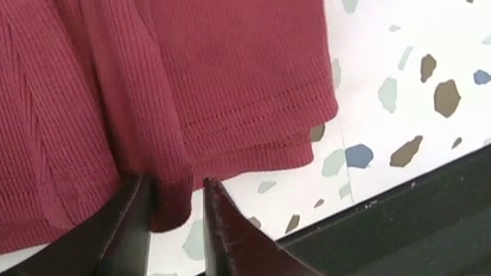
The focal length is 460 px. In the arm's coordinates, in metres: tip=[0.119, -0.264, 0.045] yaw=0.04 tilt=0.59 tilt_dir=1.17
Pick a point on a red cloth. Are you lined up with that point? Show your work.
Red cloth: at (59, 6)
Where the gripper would land: (175, 186)
Offset right in the image ≈ -0.031 m
Offset up in the image ≈ 0.055 m
Image right, in the arm's axes = (cos(yaw), sin(yaw)) = (cos(0.04), sin(0.04)) = (0.999, 0.040)
Image up, in the arm's axes = (-sin(yaw), cos(yaw)) = (-0.040, 0.999)
Move = offset right × image right + offset up × image up = -0.031 × (0.999, 0.040) + 0.055 × (-0.040, 0.999) = (-0.033, 0.054) m
New position = tip + move = (0.119, -0.264) + (-0.033, 0.054) = (0.086, -0.210) m
Distance to move = √((-0.033)² + 0.054²) = 0.063 m
Lined up (within 0.02 m)? 0.063 ≥ 0.02, so no
